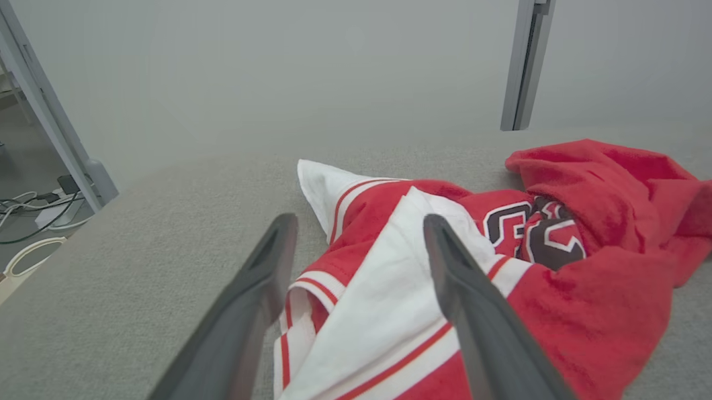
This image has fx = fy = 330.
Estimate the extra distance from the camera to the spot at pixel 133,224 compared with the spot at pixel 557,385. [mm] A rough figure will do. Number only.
281

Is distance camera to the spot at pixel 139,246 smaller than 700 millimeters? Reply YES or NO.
YES.

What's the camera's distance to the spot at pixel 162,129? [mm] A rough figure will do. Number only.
753

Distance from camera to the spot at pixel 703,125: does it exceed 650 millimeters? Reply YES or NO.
NO.

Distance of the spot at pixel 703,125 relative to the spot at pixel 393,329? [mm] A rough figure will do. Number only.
495

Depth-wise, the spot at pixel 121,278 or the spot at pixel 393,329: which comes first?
spot at pixel 393,329

